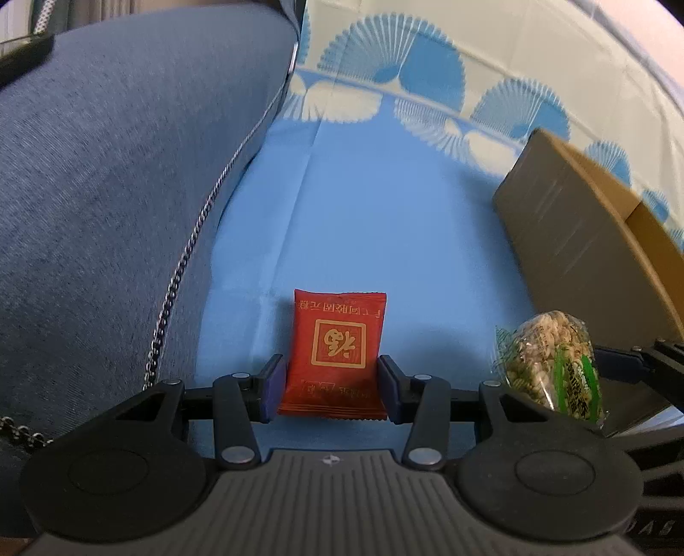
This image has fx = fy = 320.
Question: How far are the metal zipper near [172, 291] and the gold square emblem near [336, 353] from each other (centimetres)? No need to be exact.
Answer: 9cm

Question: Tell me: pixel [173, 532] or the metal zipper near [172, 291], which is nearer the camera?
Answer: Pixel [173, 532]

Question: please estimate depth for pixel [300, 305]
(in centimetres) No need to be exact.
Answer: 16cm

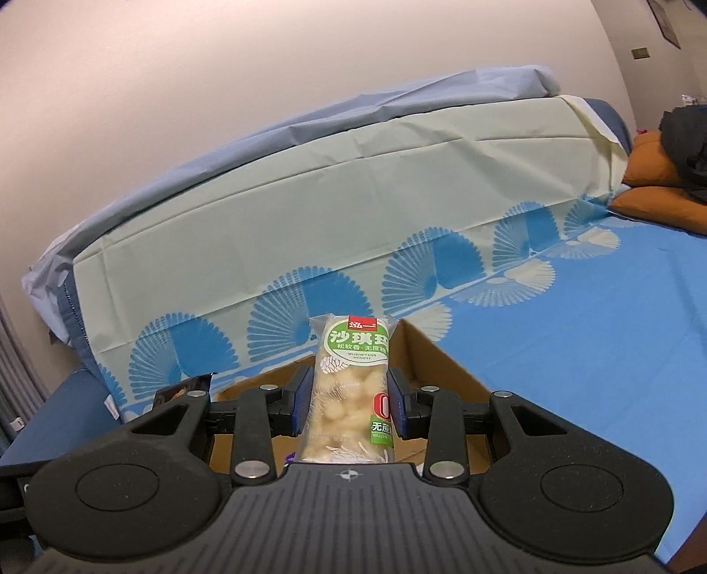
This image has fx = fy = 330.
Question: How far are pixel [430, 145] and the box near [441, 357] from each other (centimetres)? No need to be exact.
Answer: 55cm

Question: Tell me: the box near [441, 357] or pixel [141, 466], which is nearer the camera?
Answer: Pixel [141, 466]

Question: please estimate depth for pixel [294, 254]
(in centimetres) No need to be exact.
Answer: 66cm

